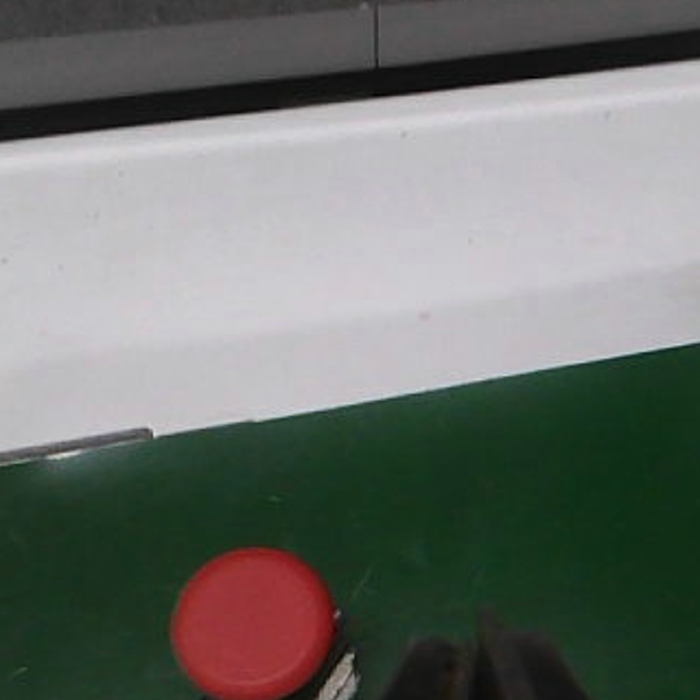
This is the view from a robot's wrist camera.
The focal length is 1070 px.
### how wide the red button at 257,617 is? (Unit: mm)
39

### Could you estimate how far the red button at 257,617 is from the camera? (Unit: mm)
267

